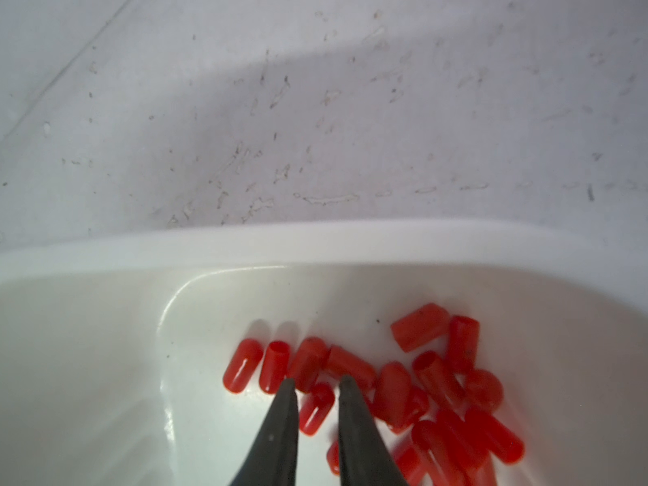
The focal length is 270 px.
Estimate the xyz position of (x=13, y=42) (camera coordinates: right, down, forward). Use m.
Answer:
(-0.132, -0.079, 0.109)

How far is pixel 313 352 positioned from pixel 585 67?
0.422 feet

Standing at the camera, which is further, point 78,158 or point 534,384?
point 78,158

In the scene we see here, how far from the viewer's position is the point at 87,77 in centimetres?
10.8

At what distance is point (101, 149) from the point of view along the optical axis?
4.37 inches

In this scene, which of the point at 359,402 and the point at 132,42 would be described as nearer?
the point at 359,402

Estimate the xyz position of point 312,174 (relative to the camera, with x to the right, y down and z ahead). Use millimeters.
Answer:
(-5, -25, 104)

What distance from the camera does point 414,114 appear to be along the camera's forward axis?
9.8 centimetres

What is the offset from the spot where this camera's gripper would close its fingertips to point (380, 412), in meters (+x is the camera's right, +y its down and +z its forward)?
(0.023, 0.008, 0.004)

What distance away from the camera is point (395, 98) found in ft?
0.322

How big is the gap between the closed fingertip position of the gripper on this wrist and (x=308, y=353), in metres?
0.012

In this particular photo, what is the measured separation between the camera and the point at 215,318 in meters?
0.111

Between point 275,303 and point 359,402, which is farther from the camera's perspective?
point 275,303

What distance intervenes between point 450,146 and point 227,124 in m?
0.084

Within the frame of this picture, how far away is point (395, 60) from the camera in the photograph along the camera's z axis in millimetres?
97

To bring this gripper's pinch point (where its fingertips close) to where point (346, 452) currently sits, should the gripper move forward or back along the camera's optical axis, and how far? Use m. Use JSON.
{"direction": "back", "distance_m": 0.020}

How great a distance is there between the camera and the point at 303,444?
11.4 cm

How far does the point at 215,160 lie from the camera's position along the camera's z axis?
0.107 m

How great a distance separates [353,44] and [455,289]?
8.9 centimetres

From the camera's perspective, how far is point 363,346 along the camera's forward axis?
107mm

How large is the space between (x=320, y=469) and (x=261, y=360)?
50mm

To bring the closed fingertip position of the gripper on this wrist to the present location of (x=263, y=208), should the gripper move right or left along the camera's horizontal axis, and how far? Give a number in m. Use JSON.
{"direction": "left", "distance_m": 0.021}

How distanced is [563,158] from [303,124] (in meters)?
0.091

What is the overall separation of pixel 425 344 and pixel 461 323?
0.014 m

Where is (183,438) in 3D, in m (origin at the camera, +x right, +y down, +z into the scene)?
(-0.062, 0.081, 0.120)
